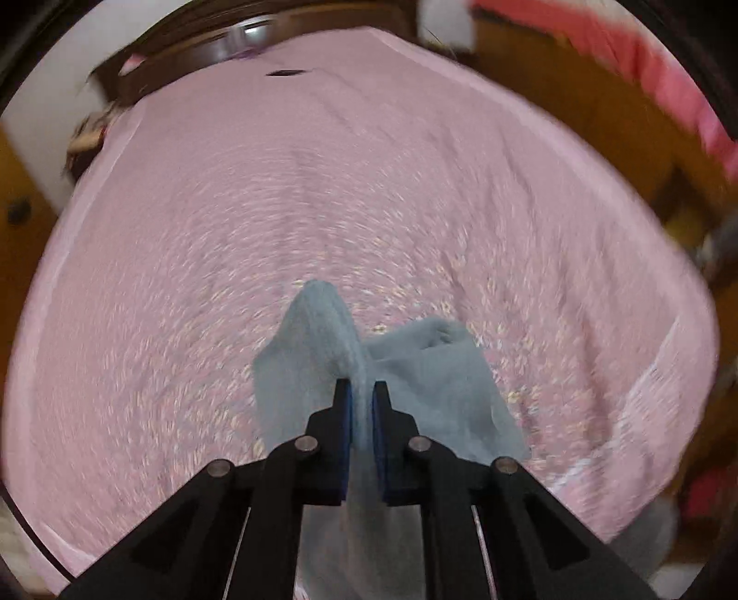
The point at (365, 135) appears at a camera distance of 497mm.
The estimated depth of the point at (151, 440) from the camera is 263mm.
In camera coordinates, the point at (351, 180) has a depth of 431mm.
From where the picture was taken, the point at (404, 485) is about 68mm away.
